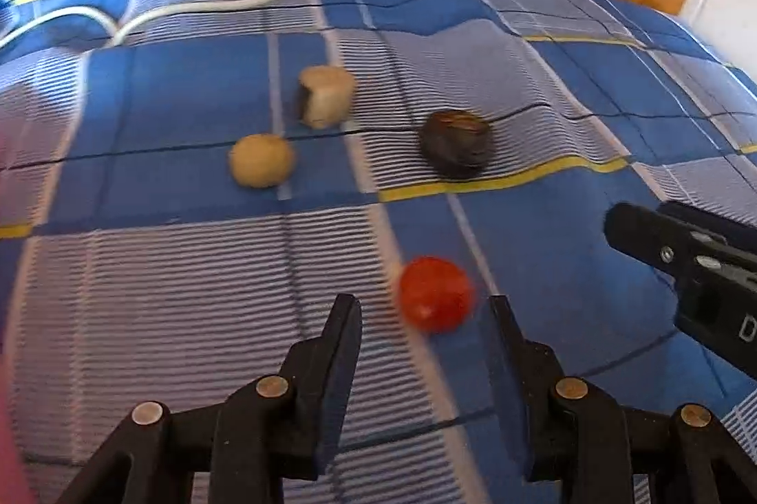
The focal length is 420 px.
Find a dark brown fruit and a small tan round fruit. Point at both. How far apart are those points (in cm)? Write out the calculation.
Dark brown fruit: pixel (455, 143), depth: about 20.8 cm
Small tan round fruit: pixel (261, 160), depth: about 18.1 cm
Gap in the image plane: about 8.9 cm
Depth gap = 20.8 - 18.1 = 2.7 cm
Distance = sqrt(gap in the image plane^2 + depth gap^2) = sqrt(8.9^2 + 2.7^2) = 9.3 cm
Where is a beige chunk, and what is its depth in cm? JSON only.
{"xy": [323, 96], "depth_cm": 21.3}
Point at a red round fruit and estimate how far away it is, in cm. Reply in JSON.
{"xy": [435, 292], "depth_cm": 14.8}
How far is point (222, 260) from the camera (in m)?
0.161
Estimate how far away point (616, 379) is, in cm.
14.9
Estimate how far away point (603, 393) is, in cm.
7.4
